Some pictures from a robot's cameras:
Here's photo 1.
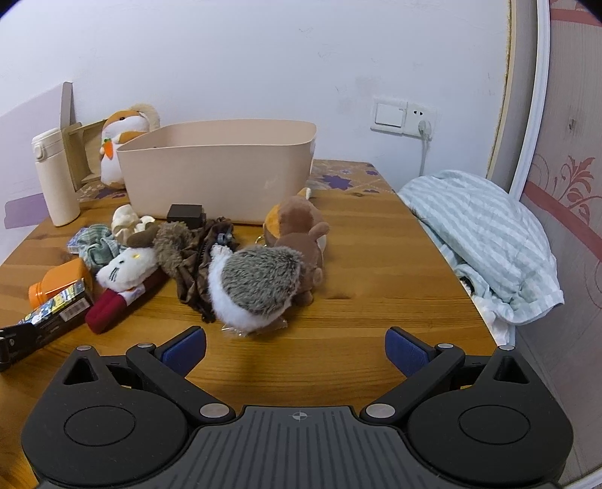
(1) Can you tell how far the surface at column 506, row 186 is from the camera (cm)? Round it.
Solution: 68 centimeters
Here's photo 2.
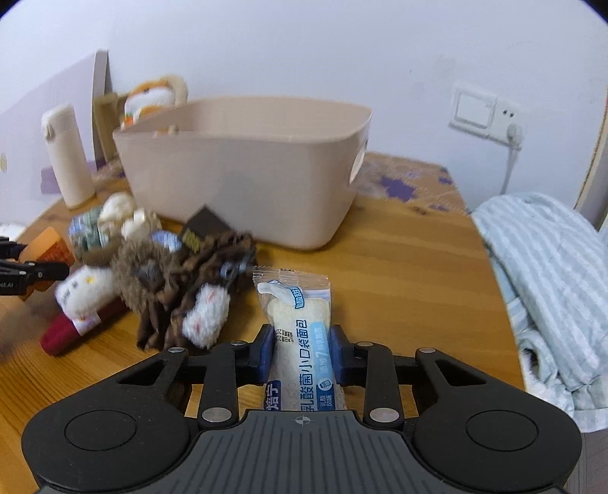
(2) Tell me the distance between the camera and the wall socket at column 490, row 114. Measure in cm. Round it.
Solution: 40 centimeters
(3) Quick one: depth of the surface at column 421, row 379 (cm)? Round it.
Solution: 8 centimeters
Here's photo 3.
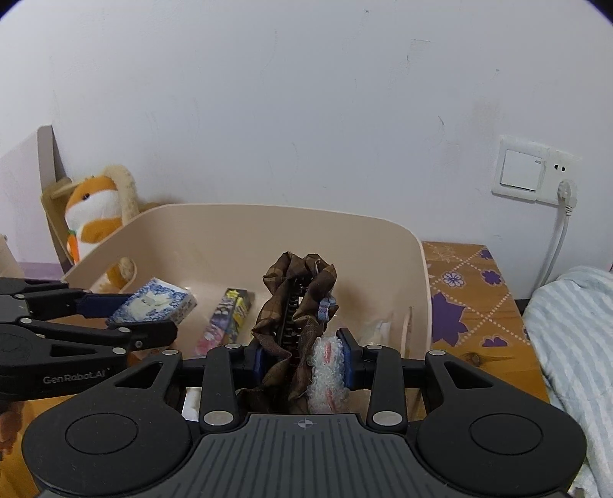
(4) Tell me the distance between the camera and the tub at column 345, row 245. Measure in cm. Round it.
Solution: 25 centimeters
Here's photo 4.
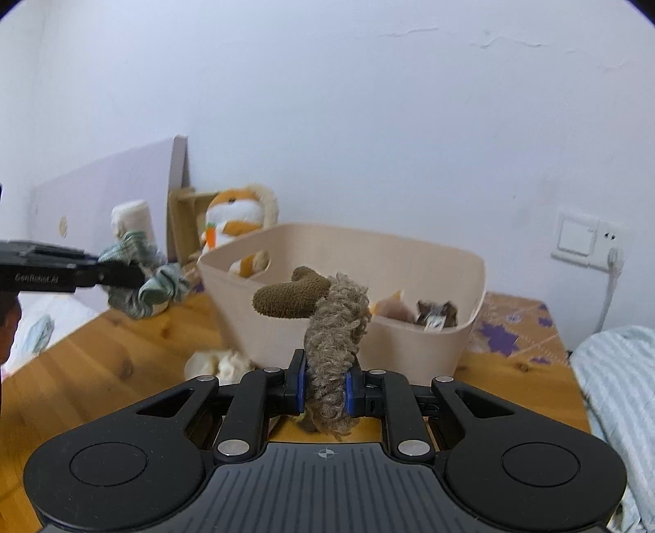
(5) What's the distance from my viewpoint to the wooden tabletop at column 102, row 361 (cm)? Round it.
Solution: 33 centimeters
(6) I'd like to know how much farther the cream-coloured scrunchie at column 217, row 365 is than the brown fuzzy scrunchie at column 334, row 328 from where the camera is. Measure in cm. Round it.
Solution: 15 centimeters
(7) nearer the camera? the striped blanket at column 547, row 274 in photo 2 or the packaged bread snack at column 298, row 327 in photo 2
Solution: the packaged bread snack
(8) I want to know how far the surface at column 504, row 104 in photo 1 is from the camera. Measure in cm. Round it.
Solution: 54 centimeters
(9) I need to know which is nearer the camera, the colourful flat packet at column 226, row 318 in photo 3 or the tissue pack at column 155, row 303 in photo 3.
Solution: the tissue pack
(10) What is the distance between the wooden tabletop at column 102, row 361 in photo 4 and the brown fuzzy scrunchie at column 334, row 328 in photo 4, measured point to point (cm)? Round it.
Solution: 39 centimeters
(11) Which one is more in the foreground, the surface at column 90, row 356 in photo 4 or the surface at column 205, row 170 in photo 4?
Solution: the surface at column 90, row 356 in photo 4
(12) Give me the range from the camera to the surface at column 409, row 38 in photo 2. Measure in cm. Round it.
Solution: 35 centimeters
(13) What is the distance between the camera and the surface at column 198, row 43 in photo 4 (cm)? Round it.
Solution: 50 centimeters
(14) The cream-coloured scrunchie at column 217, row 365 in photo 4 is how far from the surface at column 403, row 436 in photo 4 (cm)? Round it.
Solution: 25 centimeters
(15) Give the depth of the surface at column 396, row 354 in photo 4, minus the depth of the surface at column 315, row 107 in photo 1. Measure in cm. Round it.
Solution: -36 centimeters
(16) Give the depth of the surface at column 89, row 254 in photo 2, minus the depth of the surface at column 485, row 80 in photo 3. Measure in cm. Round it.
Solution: -6 centimeters
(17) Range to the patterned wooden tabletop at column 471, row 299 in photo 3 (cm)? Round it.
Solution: 31 centimeters
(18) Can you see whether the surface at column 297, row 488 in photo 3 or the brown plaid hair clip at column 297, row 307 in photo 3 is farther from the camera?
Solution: the brown plaid hair clip at column 297, row 307 in photo 3
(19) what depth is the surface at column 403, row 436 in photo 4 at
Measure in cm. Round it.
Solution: 6 centimeters
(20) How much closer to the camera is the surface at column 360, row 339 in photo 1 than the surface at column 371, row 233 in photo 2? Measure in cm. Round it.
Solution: 8 centimeters
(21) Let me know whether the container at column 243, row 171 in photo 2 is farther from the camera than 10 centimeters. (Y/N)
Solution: Y
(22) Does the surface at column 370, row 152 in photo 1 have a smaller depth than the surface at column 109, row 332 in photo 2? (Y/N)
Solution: N
